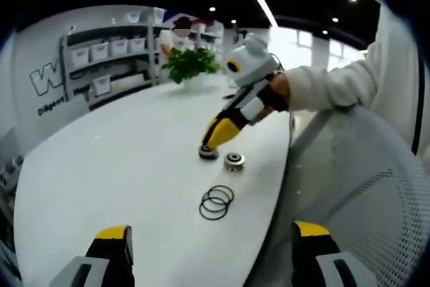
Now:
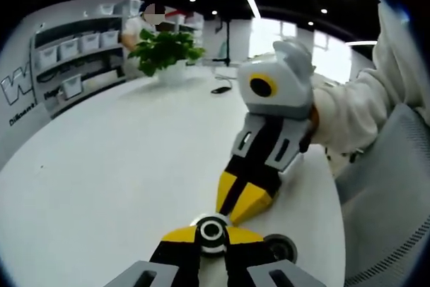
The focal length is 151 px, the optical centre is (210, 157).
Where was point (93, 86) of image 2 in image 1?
[121, 87]
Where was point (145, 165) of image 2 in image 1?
[180, 132]
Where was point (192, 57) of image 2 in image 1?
[210, 71]
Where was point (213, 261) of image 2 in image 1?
[207, 162]
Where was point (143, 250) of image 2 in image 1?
[177, 158]
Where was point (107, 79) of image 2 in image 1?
[134, 82]
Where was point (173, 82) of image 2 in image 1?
[196, 89]
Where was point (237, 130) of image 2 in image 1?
hidden
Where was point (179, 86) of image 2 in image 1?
[201, 92]
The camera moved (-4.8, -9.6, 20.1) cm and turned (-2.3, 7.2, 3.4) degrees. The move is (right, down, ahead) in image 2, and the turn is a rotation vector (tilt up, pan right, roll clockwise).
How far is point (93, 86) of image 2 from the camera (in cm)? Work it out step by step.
Same point in image 1: (121, 87)
Lens distortion: too large to triangulate
Depth ≈ 154.6 cm
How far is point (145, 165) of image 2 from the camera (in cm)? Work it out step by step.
Same point in image 1: (180, 132)
Lens distortion: too large to triangulate
Depth ≈ 21.5 cm
